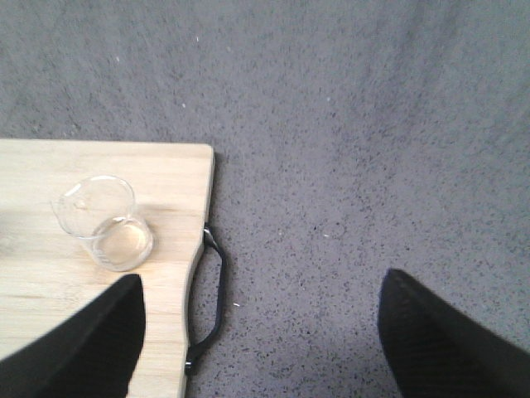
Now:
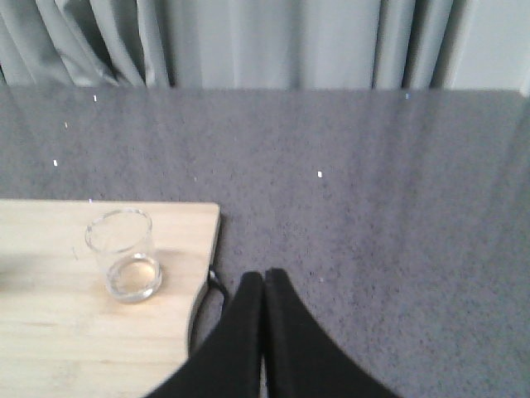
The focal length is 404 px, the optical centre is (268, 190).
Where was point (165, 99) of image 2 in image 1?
out of view
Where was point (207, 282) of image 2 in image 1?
[203, 243]
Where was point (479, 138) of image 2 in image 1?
[516, 47]
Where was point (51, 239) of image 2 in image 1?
[25, 190]
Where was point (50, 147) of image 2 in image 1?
[9, 59]
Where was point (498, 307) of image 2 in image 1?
[515, 269]
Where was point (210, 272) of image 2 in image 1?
[205, 230]
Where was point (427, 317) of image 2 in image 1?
[438, 281]
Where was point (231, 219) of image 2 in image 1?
[227, 159]
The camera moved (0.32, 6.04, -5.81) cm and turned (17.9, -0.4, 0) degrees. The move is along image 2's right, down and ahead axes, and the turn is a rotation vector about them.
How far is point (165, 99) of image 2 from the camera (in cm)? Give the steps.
Match in image 1: out of view, so can't triangulate
Depth by eye ~ 67.2 cm
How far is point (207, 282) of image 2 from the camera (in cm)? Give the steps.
Match in image 1: (203, 243)
Lens distortion: small
With the camera's turn undone = (203, 243) rotated by (-17.9, 0.4, 0) degrees = (200, 381)
Parallax in y = 381 - 282 = 99 px
Pixels from centre = 381 - 190 = 191 px
Depth = (focal length * move down - pixels from centre * move ahead) / parallax = (404 * 6.04 - 191 * (-5.81)) / 99 = (2440.16 - (-1109.71)) / 99 = 3549.87 / 99 = 35.9 cm
